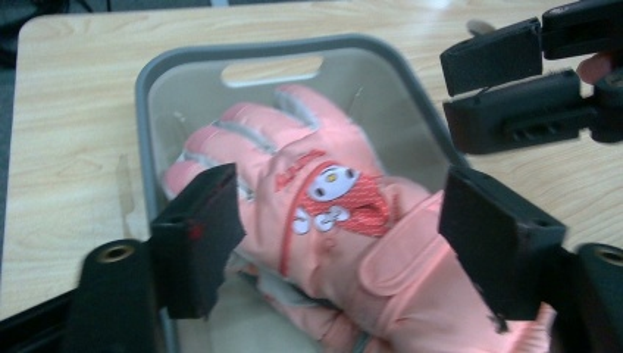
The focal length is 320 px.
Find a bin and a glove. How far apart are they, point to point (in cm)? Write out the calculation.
Bin: pixel (149, 96), depth ≈ 20.5 cm
Glove: pixel (331, 196), depth ≈ 15.2 cm
Offset across the image ≈ 13.0 cm
Depth offset = 20.5 - 15.2 = 5.3 cm
Total distance = √(offset across the image² + depth offset²) = √(13.0² + 5.3²) = 14.0 cm
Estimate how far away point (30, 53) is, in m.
0.305
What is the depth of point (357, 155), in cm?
17.4
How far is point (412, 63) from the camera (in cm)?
38.8
